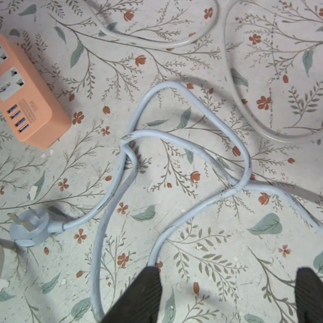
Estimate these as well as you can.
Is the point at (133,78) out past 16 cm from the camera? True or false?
True.
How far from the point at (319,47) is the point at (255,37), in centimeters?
About 7.8 cm.
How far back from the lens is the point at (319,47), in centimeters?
About 24.0 cm.
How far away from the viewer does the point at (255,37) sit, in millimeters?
About 275 mm.
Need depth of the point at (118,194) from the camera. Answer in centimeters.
About 26.9 cm.
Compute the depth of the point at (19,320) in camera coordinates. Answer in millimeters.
About 317 mm.
